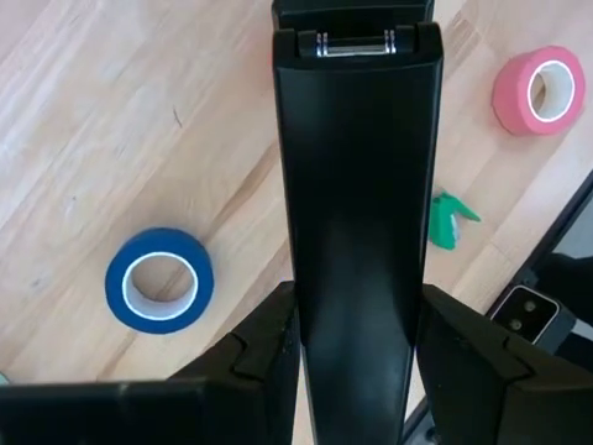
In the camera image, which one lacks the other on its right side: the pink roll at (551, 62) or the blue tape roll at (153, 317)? the pink roll
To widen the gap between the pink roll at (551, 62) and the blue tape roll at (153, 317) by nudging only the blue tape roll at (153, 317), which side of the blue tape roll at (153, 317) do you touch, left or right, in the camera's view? right
